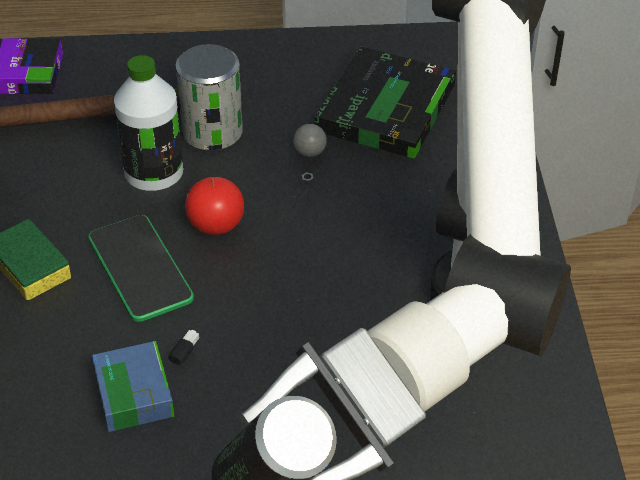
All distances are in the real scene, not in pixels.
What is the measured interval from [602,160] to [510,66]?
1702mm

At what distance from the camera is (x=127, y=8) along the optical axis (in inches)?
132.98

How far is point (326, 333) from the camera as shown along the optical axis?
1362 millimetres

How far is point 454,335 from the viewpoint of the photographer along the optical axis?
905mm

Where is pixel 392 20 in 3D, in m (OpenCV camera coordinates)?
(0.159, -0.482, 2.843)

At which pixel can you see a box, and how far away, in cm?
(29, 65), 164.2 cm

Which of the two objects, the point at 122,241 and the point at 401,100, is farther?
the point at 401,100

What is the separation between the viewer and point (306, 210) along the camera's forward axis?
149.3 cm

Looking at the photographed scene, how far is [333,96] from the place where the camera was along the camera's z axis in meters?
1.599

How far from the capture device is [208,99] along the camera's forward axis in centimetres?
150.4

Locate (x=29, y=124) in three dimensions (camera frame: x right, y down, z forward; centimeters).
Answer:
(-35.9, -14.3, 159.9)

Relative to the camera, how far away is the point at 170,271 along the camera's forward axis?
55.64 inches

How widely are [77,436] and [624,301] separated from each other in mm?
1638

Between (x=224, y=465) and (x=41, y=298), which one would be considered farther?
(x=41, y=298)

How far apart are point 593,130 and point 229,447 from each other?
1830 mm

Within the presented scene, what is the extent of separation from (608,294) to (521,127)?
5.767ft

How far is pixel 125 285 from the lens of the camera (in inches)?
55.06

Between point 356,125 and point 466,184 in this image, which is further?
point 356,125
